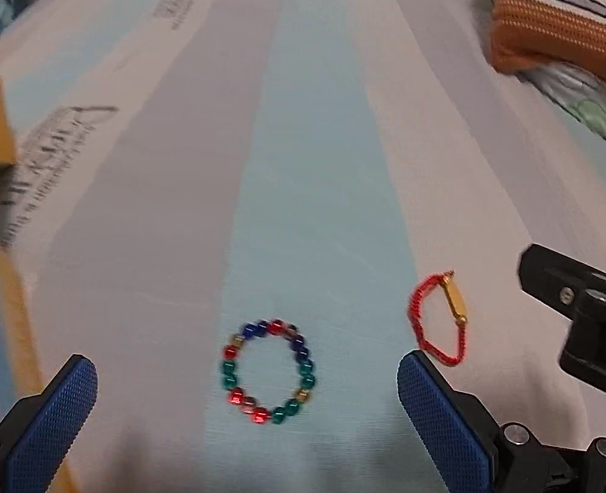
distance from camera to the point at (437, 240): 31.5 centimeters
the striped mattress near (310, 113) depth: 43.3 centimeters
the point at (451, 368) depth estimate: 23.4 centimeters
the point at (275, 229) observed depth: 29.9 centimeters
